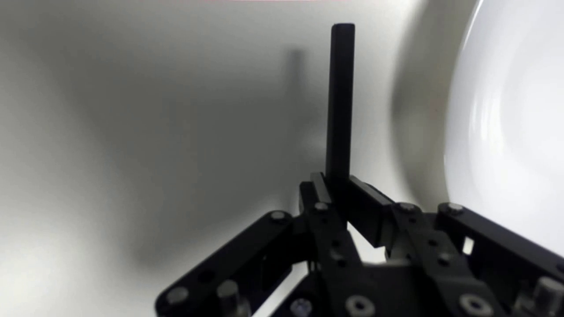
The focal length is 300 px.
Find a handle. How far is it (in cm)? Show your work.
Pixel: (340, 97)
Edge pixels: (336, 179), (343, 23)
Span in pixels = √((343 - 336)² + (179 - 23)²) = 156 px
Physical span ≈ 7.4 cm
Distance = focal length · physical span / span in pixels = 300 · 7.4 / 156 = 14.2 cm
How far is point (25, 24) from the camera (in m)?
0.183
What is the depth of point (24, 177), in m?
0.213
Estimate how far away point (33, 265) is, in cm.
23.3
